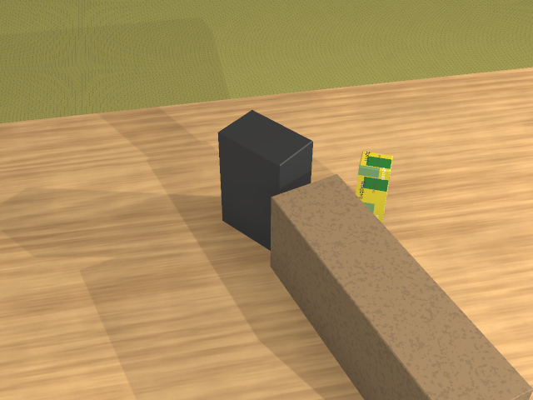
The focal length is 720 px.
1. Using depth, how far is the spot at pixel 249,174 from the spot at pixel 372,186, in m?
Approximately 0.112 m.
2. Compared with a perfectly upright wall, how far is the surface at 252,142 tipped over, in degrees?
Approximately 90°.
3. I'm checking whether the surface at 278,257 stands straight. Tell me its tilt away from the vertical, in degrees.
Approximately 0°.
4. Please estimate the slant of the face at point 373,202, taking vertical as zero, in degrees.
Approximately 0°.
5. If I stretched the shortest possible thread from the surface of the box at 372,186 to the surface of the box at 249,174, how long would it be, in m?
Approximately 0.042 m.
